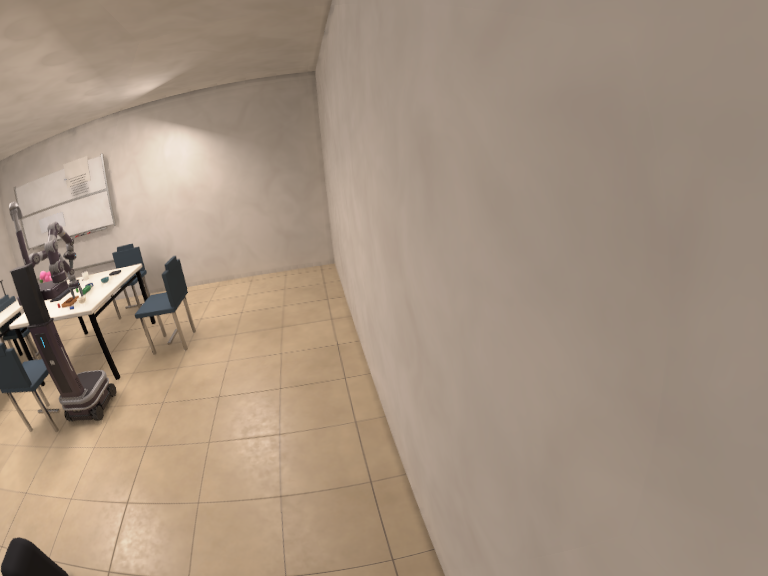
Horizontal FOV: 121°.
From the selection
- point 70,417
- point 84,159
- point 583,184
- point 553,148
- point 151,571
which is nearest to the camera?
point 583,184

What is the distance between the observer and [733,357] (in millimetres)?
183

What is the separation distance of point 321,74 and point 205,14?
1.713m

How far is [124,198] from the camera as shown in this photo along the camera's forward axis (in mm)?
4055

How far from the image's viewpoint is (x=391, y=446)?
2.016 meters

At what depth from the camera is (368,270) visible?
1996 millimetres

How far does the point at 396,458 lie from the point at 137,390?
2286 millimetres

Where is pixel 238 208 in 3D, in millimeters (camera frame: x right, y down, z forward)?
(-1962, -1072, 4541)

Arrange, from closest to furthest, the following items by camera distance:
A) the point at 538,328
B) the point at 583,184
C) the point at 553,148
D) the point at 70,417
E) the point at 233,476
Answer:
the point at 583,184 → the point at 553,148 → the point at 538,328 → the point at 233,476 → the point at 70,417

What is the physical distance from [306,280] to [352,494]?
325.2 centimetres

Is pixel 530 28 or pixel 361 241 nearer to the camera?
pixel 530 28

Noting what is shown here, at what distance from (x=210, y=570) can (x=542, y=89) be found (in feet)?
6.820

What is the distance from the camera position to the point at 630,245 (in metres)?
0.290

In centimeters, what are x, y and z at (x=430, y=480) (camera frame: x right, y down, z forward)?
(18.1, 74.8, 126.5)

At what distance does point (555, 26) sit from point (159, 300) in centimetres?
372.1

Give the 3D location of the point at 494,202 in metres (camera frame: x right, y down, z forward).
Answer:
(0.174, -0.135, 0.543)

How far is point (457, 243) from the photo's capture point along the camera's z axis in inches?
28.38

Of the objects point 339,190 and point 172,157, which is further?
point 172,157

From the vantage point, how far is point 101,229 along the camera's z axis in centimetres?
399.8

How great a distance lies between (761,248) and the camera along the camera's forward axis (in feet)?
0.500

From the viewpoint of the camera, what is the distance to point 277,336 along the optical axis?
3322mm

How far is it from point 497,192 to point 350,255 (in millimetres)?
2347

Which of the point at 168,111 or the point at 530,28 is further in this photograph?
the point at 168,111
